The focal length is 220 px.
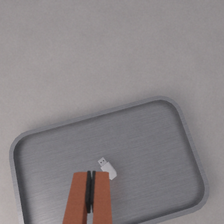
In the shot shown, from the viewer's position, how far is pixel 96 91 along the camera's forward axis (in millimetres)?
428

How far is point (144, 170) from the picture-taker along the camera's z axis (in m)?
0.388

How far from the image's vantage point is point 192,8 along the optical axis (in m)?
0.472

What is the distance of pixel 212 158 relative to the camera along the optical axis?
39.5 cm

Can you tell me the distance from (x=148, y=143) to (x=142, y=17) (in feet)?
0.874

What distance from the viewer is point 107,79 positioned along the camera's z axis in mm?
434

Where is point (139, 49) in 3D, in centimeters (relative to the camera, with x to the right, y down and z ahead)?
(5.6, -12.8, 45.0)

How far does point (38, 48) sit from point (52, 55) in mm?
36

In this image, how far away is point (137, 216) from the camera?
369 mm

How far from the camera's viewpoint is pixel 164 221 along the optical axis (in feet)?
1.215

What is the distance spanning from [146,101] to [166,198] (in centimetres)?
17.0

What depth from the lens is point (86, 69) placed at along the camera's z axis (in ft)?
1.443

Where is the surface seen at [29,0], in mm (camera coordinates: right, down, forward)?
(-180, -244, 481)

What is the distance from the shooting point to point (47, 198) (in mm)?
378

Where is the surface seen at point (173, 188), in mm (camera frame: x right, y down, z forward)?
(106, 132, 380)

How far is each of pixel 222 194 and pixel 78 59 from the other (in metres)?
0.361

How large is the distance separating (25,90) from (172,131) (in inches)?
11.44
